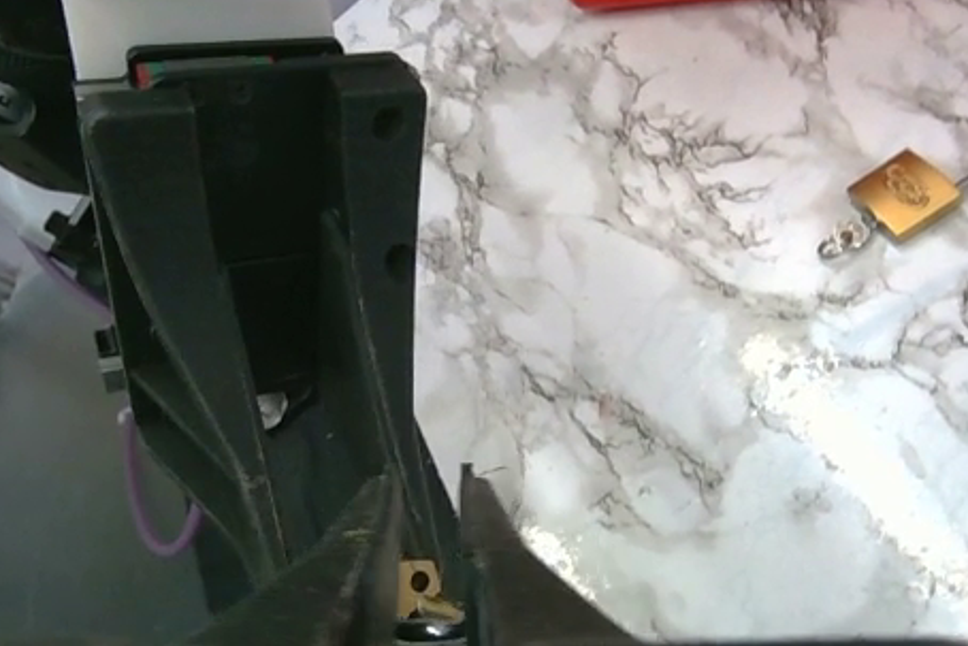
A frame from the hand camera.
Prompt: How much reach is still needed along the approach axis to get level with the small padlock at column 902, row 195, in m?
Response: 0.213 m

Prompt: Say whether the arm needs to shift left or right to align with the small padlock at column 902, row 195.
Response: Right

